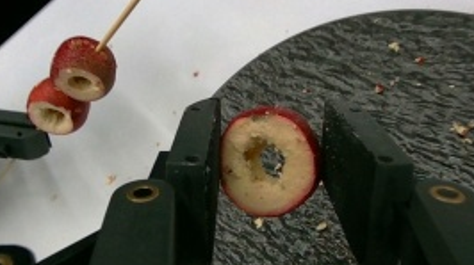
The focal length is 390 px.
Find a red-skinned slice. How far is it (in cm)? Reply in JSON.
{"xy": [268, 136], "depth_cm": 9.2}
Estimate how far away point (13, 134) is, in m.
0.223
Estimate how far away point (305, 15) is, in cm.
25.8
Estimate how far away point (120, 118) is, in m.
0.285
